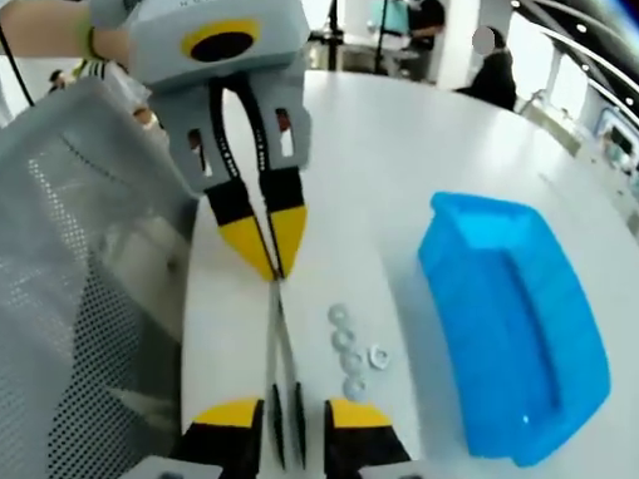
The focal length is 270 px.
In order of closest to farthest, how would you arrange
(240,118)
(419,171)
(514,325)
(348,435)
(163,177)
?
1. (348,435)
2. (514,325)
3. (163,177)
4. (419,171)
5. (240,118)

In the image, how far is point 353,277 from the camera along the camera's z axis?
7.02 inches

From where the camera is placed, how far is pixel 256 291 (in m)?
0.16

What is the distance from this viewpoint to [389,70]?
1.91m

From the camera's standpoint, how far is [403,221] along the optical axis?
0.22 meters

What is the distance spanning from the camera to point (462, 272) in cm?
13.9

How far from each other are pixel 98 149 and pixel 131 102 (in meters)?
0.69

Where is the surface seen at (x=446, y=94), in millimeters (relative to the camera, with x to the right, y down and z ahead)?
(367, -418, 615)

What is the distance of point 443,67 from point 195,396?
447.3 centimetres

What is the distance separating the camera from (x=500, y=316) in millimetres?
107

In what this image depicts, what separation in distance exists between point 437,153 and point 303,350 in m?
0.31

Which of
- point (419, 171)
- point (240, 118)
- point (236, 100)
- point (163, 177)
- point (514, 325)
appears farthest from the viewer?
point (236, 100)

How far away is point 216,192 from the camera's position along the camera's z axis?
0.442ft

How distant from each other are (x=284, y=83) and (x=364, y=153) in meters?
0.19

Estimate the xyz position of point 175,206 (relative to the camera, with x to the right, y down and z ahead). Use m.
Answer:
(-0.122, -0.031, 0.204)

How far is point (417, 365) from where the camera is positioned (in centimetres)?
13.9

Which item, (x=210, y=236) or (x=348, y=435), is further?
(x=210, y=236)

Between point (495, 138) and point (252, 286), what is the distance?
1.808ft

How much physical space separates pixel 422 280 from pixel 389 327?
48 mm

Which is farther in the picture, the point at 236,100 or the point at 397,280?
the point at 236,100

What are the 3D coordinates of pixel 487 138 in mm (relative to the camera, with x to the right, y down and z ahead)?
(333, -206, 421)

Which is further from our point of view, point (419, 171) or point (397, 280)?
point (419, 171)

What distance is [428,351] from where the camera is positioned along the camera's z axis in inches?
5.74
